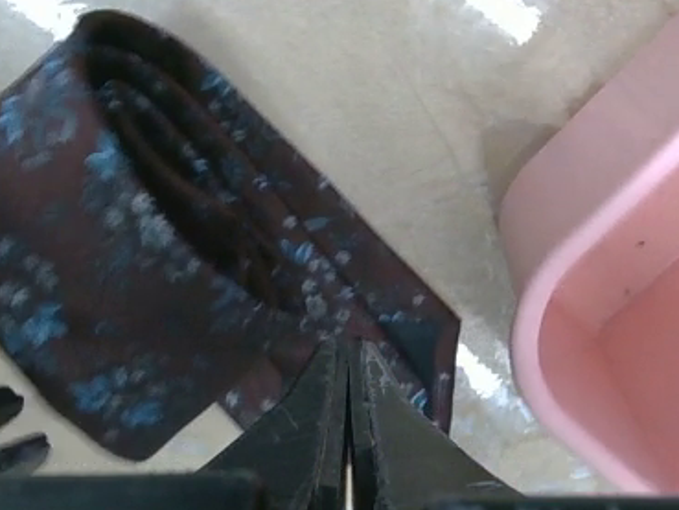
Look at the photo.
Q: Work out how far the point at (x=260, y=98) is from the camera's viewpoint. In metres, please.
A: 0.21 m
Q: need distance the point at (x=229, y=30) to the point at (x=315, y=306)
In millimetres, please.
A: 81 mm
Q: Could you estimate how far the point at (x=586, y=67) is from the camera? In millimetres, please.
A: 199 mm
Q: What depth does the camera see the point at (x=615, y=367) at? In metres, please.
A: 0.20 m
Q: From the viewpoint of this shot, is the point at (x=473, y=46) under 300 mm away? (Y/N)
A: Y
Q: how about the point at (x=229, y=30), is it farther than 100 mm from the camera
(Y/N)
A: Y
